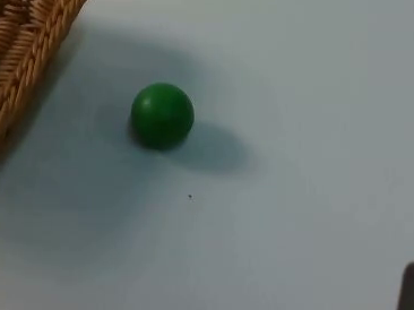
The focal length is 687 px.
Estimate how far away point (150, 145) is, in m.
0.491
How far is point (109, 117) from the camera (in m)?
0.513
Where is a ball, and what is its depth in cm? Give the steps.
Pixel: (162, 113)
Edge pixels: (161, 82), (161, 149)
Apparent size = 149 - 82 = 67 px
Real size ≈ 4.7 cm
Distance from the camera = focal length · real size / apparent size = 687 · 4.7 / 67 = 48.2 cm
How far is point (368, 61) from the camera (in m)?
0.568
